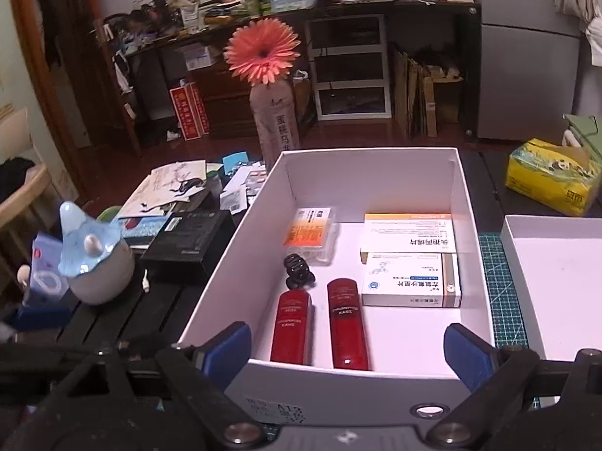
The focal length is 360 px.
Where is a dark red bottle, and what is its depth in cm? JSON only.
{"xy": [346, 323], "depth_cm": 32.5}
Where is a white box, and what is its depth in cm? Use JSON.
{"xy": [595, 282], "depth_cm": 35.0}
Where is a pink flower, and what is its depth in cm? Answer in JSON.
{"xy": [261, 52], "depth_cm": 42.1}
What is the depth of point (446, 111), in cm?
180.1
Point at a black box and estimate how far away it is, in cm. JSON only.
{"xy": [183, 254], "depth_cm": 40.3}
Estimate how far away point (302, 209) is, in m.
0.465
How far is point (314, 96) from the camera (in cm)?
200.4
